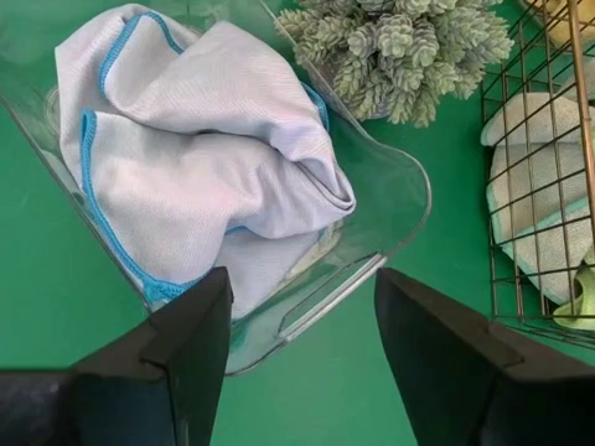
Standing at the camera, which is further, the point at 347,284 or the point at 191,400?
the point at 347,284

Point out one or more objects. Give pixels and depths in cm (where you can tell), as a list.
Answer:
- clear tub (392, 236)
- light blue towel (206, 148): 25.7 cm

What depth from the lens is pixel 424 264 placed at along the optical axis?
0.344 m

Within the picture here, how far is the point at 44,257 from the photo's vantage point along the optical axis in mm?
274

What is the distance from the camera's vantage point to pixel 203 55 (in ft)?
0.840

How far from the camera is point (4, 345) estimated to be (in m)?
0.258

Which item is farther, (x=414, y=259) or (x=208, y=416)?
(x=414, y=259)

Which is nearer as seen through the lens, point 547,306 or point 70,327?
point 70,327

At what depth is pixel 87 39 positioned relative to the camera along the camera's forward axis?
24.7cm

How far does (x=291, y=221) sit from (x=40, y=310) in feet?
0.612

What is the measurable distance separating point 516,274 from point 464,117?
0.484 feet

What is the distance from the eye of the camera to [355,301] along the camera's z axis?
323 mm

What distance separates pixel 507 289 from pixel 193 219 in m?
0.280

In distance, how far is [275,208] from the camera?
9.93 inches

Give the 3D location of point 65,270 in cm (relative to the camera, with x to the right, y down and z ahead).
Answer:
(-16.7, 3.4, 27.6)

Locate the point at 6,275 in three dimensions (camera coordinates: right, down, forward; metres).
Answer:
(-0.204, 0.037, 0.266)

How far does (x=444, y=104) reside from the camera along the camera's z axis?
0.380 metres

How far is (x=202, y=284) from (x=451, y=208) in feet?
1.027
